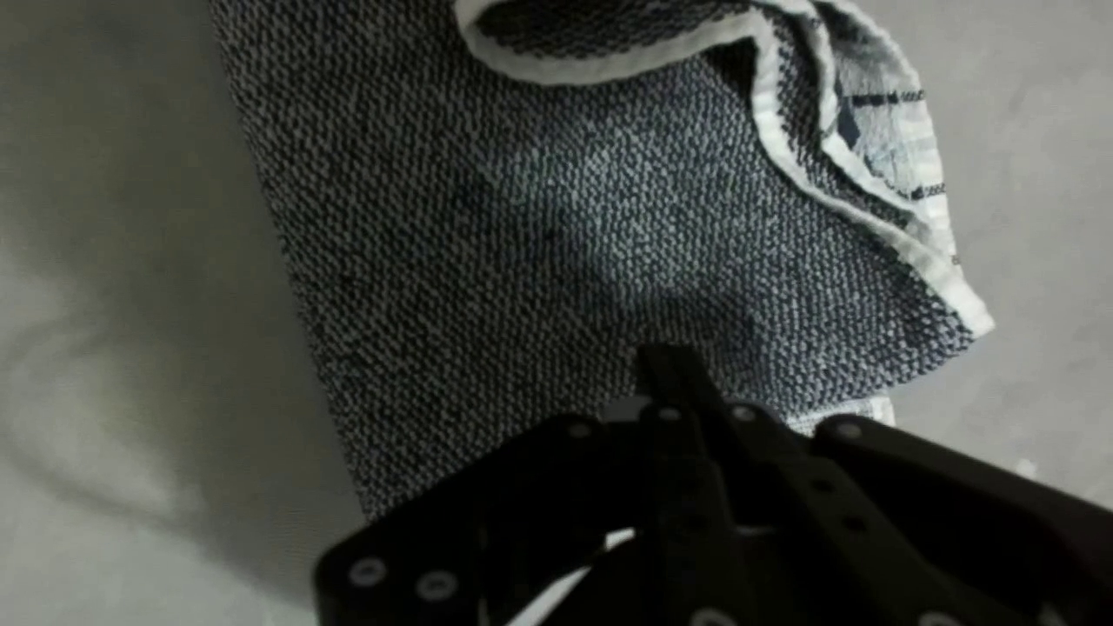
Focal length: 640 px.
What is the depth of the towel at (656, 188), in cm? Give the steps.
Real size ≈ 21.3 cm
Opposite edges: (286, 260), (933, 135)
Size in pixels = √((933 - 286)² + (260 - 135)²) = 659 px
Depth = focal length × real size / size in pixels = 640 × 21.3 / 659 = 20.7 cm
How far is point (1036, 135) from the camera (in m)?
0.263
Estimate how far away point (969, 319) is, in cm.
19.5
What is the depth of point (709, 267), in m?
0.210
